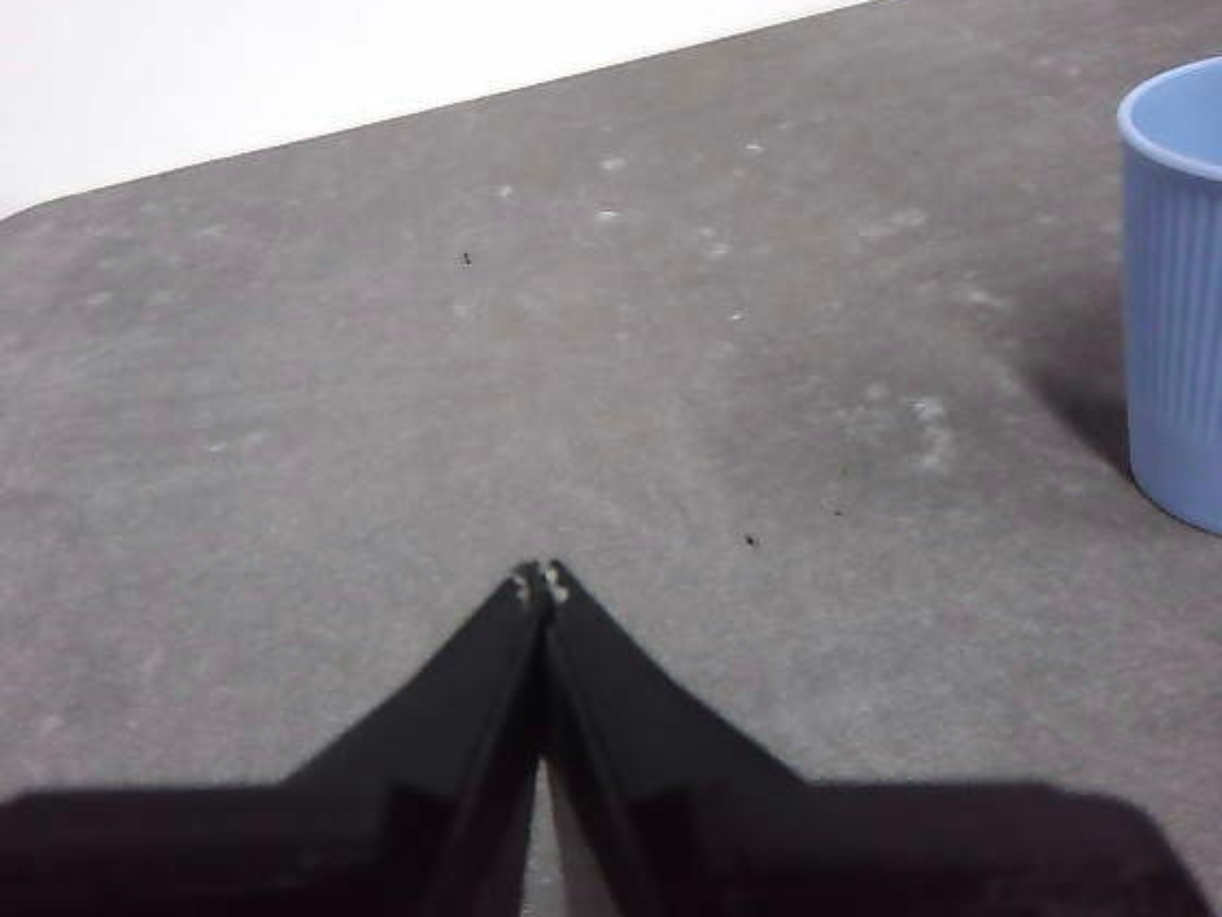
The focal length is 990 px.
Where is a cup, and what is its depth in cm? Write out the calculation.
Position in the image: (1170, 114)
Edge pixels: (1169, 70), (1169, 509)
Size in pixels = 509 − 70 = 439 px
Physical size ≈ 11.6 cm
Distance from the camera = focal length × physical size / size in pixels = 990 × 11.6 / 439 = 26.2 cm
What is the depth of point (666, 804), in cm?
6.3
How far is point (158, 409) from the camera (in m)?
0.439
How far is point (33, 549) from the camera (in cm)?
36.8
